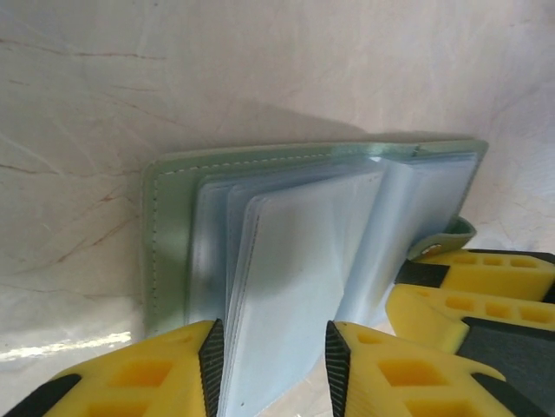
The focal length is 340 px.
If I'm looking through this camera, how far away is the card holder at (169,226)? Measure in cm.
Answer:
~9.2 centimetres
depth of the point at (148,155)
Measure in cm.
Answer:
~8.1 centimetres
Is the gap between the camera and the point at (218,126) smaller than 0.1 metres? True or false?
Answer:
true
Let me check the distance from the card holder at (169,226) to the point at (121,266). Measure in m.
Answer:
~0.017 metres
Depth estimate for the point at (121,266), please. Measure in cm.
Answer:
~9.1 centimetres
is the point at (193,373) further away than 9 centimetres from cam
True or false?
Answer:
false
